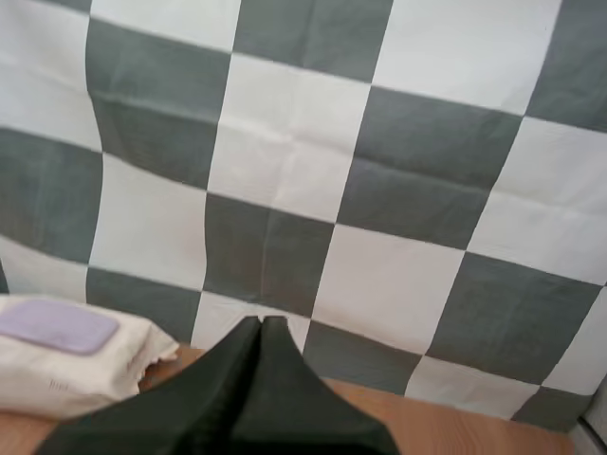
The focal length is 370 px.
the depth at the spot at pixel (x=94, y=235)? Use centimetres. Answer: 48.7 centimetres.
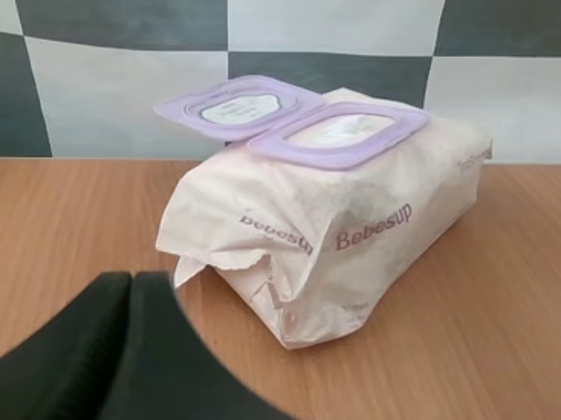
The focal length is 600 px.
the depth at the spot at pixel (x=514, y=373)? Use centimetres. Answer: 30.3 centimetres.
